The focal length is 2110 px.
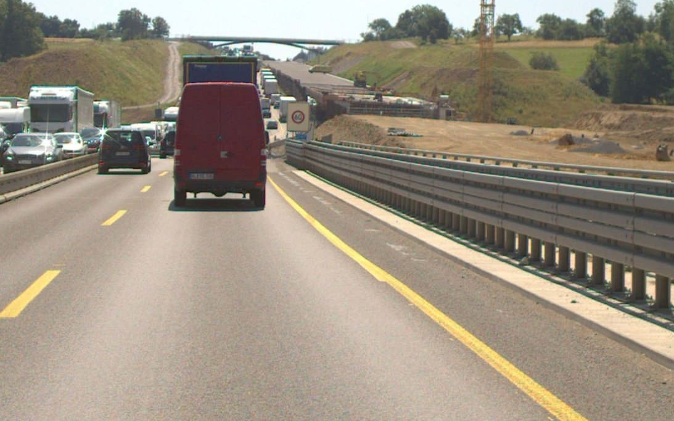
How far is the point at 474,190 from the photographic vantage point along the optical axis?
31.1m

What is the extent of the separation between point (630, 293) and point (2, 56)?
56179 mm

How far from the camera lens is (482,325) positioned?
17.5 metres

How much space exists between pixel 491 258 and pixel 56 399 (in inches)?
549

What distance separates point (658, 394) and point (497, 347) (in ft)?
9.43

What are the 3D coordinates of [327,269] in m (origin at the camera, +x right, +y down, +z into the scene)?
(-0.11, 0.68, 24.43)

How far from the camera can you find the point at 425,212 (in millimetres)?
38964

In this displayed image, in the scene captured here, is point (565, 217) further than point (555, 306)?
Yes

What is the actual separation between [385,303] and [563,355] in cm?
469

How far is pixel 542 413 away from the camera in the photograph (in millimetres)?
11962

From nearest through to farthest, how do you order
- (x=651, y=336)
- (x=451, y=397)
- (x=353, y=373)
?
(x=451, y=397)
(x=353, y=373)
(x=651, y=336)

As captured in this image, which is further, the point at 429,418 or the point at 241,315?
the point at 241,315

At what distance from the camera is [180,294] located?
20446mm

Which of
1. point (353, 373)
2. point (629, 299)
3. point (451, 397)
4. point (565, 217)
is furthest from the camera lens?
point (565, 217)

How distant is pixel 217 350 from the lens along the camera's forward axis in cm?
1523

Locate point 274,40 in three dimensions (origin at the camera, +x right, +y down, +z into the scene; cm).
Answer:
(-217, -579, 7256)

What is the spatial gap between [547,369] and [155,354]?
2.74 metres

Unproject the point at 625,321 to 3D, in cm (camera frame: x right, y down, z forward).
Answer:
(235, 90, 1731)

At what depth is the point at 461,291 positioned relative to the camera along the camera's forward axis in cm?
2137

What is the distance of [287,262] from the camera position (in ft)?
84.6

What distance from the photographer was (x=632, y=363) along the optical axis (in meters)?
14.7

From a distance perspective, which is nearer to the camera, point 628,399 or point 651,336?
point 628,399

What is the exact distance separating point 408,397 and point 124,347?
3.36 m
